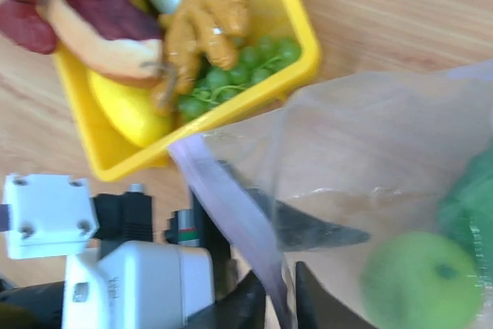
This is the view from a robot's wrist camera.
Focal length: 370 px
Check whether the yellow tray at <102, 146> sits less than 20 centimetres away from the jaw tips.
No.

How far is the fruit at <126, 105> beyond where the jaws currently end, along the gripper axis?
22.9 centimetres.

so is the fruit at <126, 105> left of the tool tip or what
Yes.

